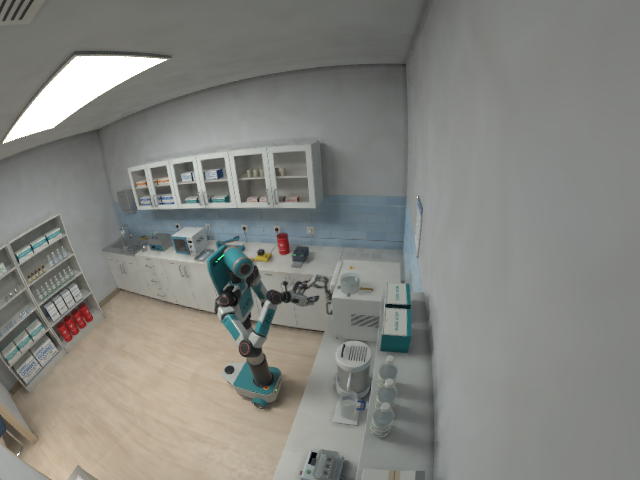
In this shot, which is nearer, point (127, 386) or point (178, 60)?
point (178, 60)

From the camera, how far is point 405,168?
2442mm

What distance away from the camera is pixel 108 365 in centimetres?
236.1

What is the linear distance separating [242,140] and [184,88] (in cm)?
86.6

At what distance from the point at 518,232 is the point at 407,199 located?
2.243 metres

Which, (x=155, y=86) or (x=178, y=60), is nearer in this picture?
(x=178, y=60)

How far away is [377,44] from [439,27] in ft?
3.213

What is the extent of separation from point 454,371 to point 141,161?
4.112 m

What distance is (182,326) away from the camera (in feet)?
10.163

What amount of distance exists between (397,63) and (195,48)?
1734mm

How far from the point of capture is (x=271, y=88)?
93.59 inches

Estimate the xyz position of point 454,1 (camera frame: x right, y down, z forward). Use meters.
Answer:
(0.339, -0.601, 0.430)

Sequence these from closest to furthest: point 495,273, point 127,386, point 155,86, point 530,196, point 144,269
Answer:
point 530,196 < point 495,273 < point 155,86 < point 127,386 < point 144,269

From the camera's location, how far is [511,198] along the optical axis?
1.095ft

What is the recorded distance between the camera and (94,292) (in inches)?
128.50

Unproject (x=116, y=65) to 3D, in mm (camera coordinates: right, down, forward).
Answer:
(-1051, -901, 904)

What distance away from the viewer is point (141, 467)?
4.469ft

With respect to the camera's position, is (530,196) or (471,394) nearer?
(530,196)

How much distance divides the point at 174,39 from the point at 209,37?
0.601 ft

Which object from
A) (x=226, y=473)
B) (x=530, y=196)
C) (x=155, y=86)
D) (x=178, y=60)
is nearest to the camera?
(x=530, y=196)

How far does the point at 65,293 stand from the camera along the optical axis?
2.491 meters

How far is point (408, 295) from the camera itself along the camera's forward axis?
1.013m

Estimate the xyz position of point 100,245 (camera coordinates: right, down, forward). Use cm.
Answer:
(-359.8, 9.0, 340.7)
